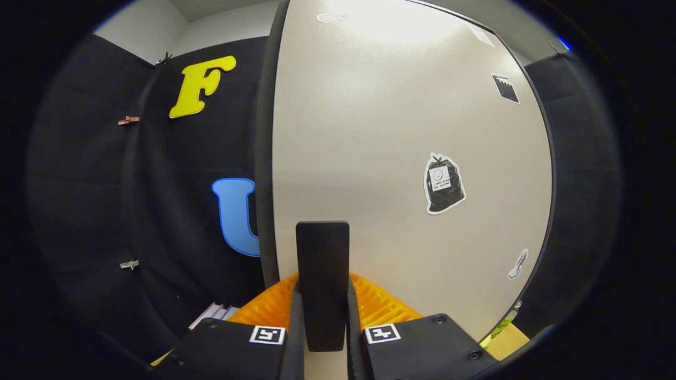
Operator: Give the pixel coordinates of a black upright bar handle.
Robot: (322, 248)
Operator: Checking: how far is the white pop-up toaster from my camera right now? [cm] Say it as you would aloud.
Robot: can't see any white pop-up toaster
Operator: What distance separates the spot at pixel (278, 205) from the camera? [cm] Say it as you would aloud.
Robot: fifteen centimetres
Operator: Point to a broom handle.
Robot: not found
Operator: How far is it from the black cloth wall seen at (189, 204) over to the spot at pixel (242, 210)? [cm] Say it as you would aloud.
Robot: twenty-two centimetres
